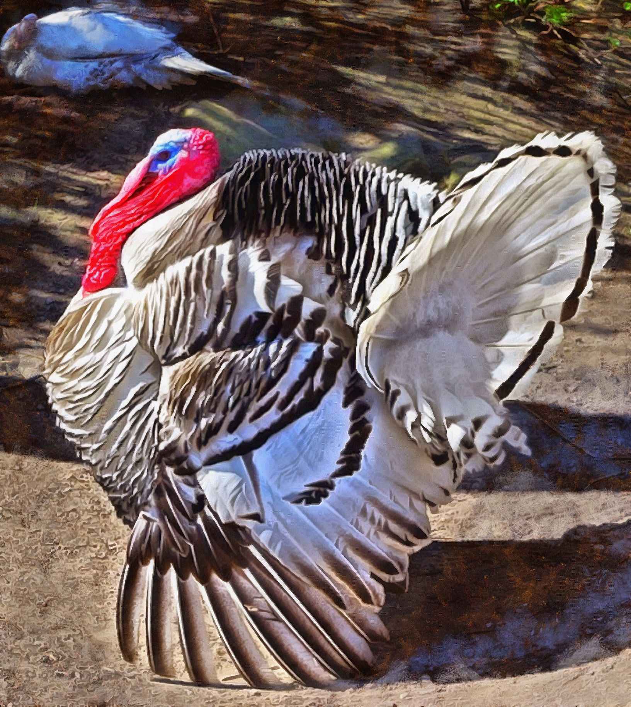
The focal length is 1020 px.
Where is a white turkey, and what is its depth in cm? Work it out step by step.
Pixel: (287, 387)
Opposite edges: (117, 625), (584, 133)
Size in pixels = √((584 − 117)² + (625 − 133)²) = 678 px
Real size ≈ 85.0 cm
Depth = focal length × real size ÷ size in pixels = 1020 × 85.0 ÷ 678 = 127.9 cm
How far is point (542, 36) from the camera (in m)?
1.48
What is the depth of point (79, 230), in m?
1.43
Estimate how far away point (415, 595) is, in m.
1.40
